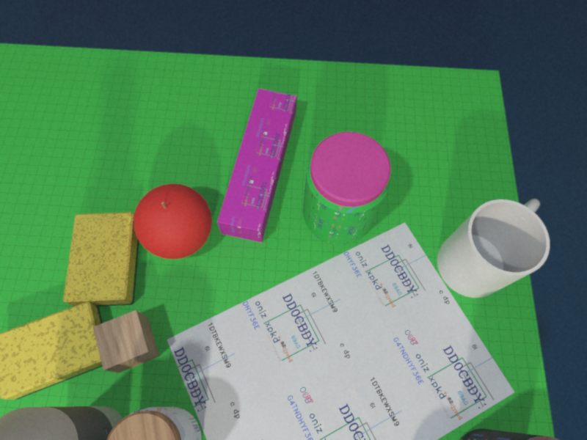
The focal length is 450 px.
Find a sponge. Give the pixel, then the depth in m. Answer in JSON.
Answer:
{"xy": [49, 351], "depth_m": 0.442}

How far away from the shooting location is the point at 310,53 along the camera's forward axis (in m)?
1.418

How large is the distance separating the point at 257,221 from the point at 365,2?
1280 mm

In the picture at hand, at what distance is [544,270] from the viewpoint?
116.5 centimetres

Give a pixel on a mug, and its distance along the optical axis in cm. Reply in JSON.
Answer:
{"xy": [498, 243], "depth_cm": 50.9}

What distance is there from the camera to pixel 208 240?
0.518 m

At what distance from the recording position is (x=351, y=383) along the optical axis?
463 millimetres

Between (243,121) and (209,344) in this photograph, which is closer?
(209,344)

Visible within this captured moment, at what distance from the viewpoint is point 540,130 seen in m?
1.327

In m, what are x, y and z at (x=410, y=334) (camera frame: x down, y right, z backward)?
(0.122, 0.125, -0.483)

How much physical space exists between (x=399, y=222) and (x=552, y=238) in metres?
0.875

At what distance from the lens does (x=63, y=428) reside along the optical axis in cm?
32.1

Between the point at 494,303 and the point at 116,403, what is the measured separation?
412 millimetres

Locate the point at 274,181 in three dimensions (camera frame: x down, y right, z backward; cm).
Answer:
(-4.3, -2.2, -50.7)

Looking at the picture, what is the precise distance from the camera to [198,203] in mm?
468

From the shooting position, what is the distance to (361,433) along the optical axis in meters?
0.446

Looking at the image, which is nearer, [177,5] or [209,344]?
[209,344]

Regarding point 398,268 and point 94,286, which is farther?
point 398,268

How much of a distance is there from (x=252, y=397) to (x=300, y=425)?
0.179ft

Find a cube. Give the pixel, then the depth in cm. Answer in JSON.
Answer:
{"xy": [125, 342], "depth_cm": 43.2}
